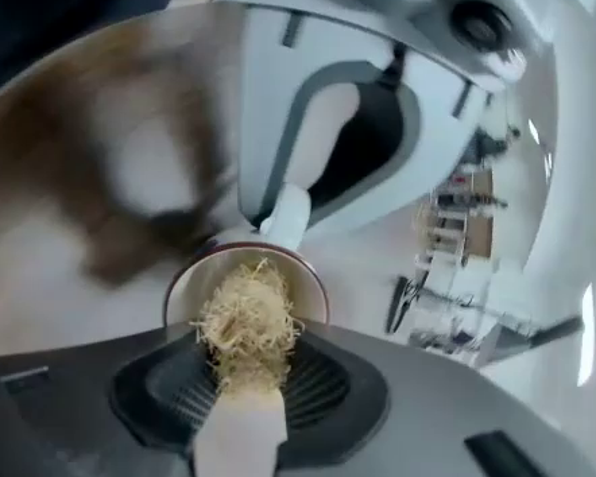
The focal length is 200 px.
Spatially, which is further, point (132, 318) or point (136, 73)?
point (132, 318)

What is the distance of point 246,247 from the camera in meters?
0.076

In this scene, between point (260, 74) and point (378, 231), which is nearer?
point (260, 74)

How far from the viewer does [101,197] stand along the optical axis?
0.094 m

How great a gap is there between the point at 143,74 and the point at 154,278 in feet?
0.517

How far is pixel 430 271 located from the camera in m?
4.038

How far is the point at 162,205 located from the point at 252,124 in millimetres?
95

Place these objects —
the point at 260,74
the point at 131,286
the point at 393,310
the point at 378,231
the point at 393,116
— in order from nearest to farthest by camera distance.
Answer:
the point at 260,74 < the point at 393,116 < the point at 131,286 < the point at 378,231 < the point at 393,310

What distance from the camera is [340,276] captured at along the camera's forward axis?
0.328 metres

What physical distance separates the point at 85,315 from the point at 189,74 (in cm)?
20.7

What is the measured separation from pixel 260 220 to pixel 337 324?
31.1cm

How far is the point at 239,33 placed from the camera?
12.9 centimetres

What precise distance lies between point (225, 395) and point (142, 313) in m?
0.114

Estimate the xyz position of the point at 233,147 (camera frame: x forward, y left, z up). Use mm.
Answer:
(156, 53, 78)

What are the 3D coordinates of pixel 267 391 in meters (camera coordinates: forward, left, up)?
(0.071, 0.010, -0.061)

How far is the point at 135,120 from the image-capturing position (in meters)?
0.097

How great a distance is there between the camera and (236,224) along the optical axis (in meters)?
0.175

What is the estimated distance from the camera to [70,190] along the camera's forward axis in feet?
0.256

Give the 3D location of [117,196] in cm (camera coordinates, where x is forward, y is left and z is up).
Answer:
(10.2, 12.2, 2.7)

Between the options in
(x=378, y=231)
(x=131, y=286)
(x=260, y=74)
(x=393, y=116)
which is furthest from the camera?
(x=378, y=231)

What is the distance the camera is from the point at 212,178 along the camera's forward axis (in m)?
0.150

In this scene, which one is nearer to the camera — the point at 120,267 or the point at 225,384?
the point at 225,384
